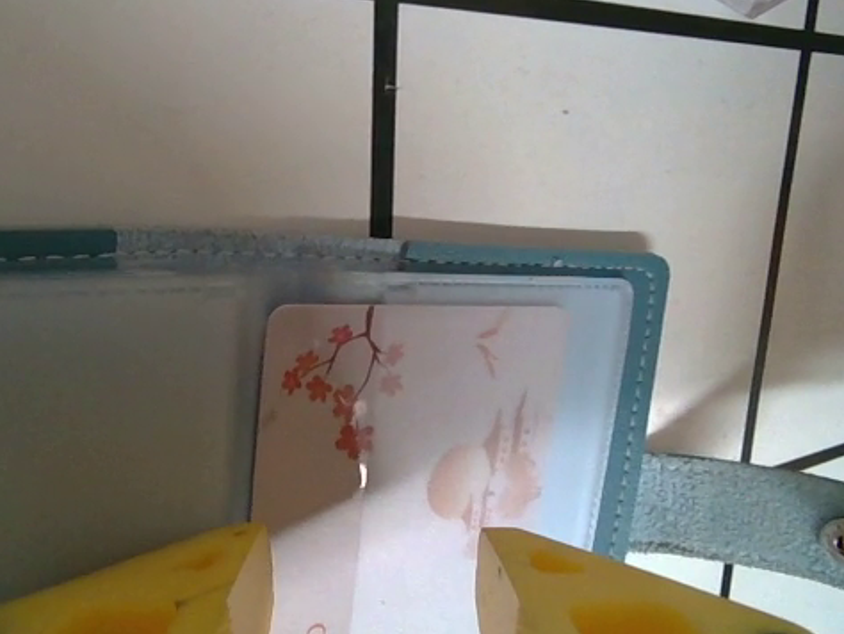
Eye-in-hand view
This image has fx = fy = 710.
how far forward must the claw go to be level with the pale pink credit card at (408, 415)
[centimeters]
2.1 centimeters.
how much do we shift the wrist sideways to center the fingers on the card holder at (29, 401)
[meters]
Left by 0.044 meters.
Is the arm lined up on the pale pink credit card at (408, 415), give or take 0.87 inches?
Yes.
